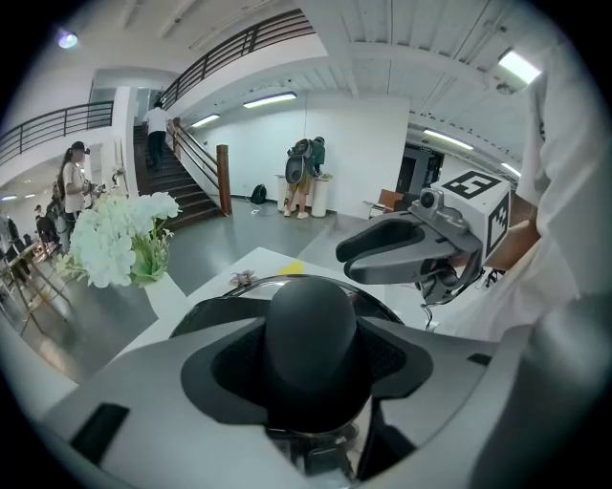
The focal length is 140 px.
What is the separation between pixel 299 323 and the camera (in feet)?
0.298

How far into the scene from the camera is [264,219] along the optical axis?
245.2 cm

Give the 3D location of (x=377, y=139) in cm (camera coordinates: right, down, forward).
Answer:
(125.6, -197.0, 213.7)

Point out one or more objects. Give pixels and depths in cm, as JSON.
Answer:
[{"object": "black knob", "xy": [312, 319], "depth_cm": 9.4}]

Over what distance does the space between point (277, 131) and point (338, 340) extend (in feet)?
12.278

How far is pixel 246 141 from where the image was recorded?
298.6 cm

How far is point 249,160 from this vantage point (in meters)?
3.183

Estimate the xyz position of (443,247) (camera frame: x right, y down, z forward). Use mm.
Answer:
(122, 0, 103)

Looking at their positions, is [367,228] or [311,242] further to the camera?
[311,242]

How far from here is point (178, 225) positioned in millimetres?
1797

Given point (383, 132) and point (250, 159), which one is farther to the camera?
point (250, 159)

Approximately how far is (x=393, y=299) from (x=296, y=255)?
3.963 ft

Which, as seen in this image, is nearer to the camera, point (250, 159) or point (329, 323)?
point (329, 323)

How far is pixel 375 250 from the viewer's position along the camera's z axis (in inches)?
4.94

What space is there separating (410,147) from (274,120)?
164.48 inches

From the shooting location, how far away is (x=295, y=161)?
2.047 metres

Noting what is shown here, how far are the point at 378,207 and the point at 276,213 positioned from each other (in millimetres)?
1863

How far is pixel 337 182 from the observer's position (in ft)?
8.990
